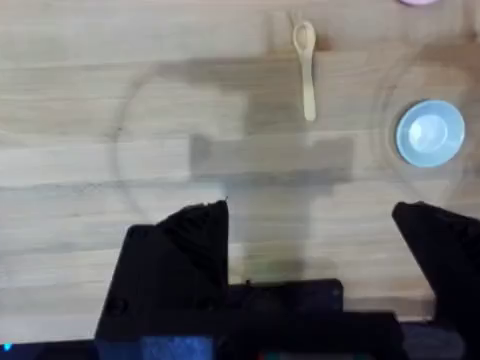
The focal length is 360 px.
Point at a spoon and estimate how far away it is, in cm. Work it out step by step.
Position in the image: (304, 35)
Opposite edges: (304, 22), (304, 114)
Size in the image = 114 - 22 = 92 px
Physical size ≈ 10.1 cm
Depth = focal length * physical size / size in the image = 360 * 10.1 / 92 = 39.5 cm
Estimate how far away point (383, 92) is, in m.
0.425
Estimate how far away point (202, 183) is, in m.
0.449
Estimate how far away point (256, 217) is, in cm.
46.0
